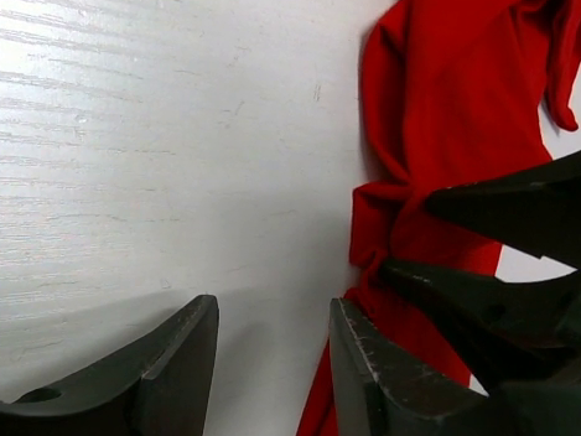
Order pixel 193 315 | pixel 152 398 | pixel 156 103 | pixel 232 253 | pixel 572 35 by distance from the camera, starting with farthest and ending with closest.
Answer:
pixel 572 35
pixel 232 253
pixel 156 103
pixel 193 315
pixel 152 398

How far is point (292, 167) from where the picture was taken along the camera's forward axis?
0.625 feet

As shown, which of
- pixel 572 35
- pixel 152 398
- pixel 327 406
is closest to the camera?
pixel 152 398

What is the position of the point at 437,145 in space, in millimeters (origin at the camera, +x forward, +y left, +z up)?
(229, -69, 34)

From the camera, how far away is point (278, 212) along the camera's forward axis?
18.6 centimetres

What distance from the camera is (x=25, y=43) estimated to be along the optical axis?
12.6 cm

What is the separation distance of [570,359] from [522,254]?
0.21 meters

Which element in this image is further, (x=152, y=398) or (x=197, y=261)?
(x=197, y=261)

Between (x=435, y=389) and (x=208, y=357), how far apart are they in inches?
2.70

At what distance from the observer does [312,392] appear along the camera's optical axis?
19.9 cm

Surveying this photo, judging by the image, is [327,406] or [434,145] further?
[434,145]

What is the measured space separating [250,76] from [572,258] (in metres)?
0.16

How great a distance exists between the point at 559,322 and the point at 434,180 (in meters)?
0.10

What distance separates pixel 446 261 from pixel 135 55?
0.16 metres

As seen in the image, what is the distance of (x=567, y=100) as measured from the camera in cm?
35.5

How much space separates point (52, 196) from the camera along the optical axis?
0.430 feet

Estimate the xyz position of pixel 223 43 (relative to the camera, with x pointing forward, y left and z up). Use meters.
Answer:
(0.167, 0.022, 0.058)

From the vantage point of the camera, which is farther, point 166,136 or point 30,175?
point 166,136

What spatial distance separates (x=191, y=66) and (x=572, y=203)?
0.15 metres

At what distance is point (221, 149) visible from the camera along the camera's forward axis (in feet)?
0.55

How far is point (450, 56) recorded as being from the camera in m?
0.22

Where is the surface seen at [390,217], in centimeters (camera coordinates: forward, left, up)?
(22.1, -4.5, 0.0)

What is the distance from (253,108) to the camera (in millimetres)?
177
